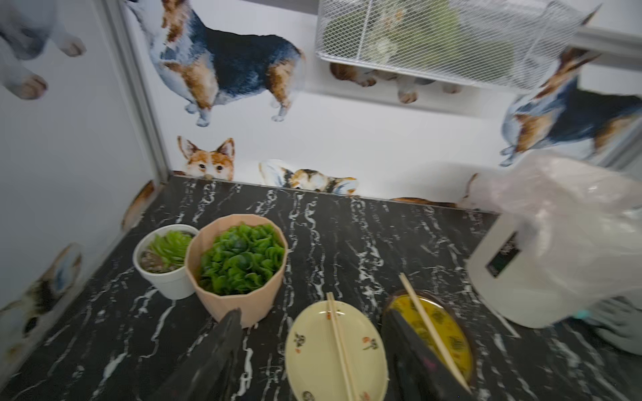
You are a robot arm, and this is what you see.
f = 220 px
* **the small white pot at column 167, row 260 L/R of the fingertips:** Left.
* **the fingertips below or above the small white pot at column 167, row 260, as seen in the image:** Below.
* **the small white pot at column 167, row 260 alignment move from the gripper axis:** Left 19.4 centimetres; down 11.8 centimetres.
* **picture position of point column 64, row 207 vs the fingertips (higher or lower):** Higher.
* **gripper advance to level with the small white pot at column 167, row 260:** 16.6 centimetres.
